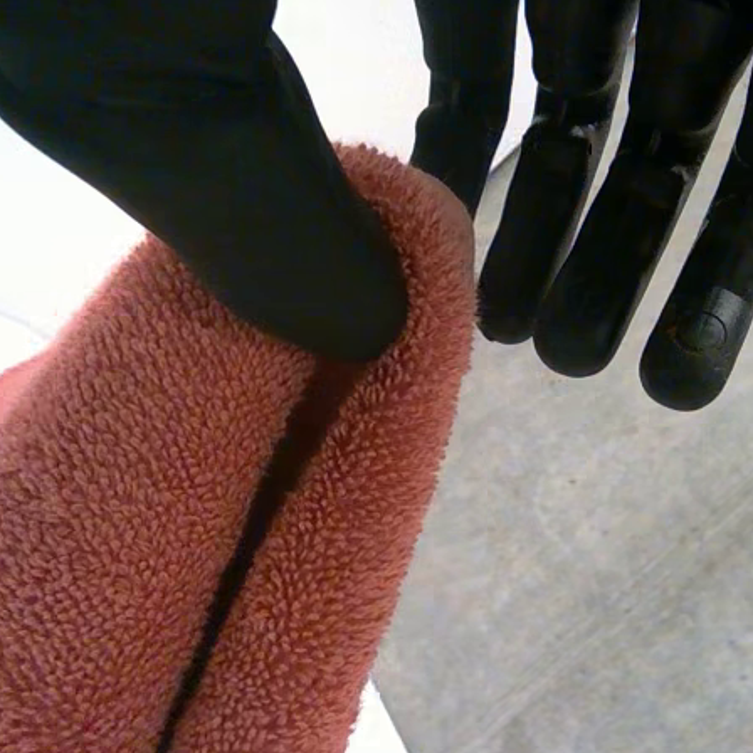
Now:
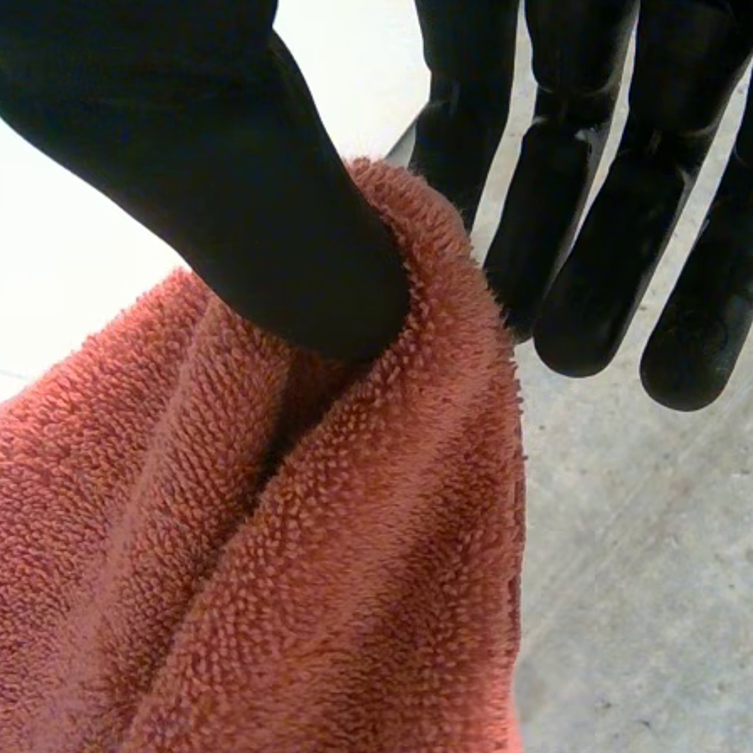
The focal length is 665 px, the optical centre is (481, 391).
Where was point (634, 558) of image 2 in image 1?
[645, 630]
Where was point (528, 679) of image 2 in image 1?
[516, 738]
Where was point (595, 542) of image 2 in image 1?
[608, 606]
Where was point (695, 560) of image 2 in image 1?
[708, 643]
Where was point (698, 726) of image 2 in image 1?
out of view
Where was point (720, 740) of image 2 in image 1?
out of view
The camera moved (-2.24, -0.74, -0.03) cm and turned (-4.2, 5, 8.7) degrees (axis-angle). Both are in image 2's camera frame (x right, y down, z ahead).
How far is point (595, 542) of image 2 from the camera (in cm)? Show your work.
In image 1: (608, 606)
Lens distortion: small
Without the rotation = (608, 606) rotated by (4.2, -5, -8.7) degrees = (573, 534)
Parallax in x = 573 - 595 = -22 px
Pixels from centre = 573 - 481 = 92 px
Depth = (focal length * move right - pixels from centre * move ahead) / parallax = (665 * (-2.24) - 92 * (-0.03)) / (-22) = (-1489.6 - (-2.76)) / (-22) = -1486.84 / (-22) = 67.6 cm
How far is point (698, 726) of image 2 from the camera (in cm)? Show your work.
In image 1: out of view, so can't triangulate
Depth by eye ~ 60.3 cm
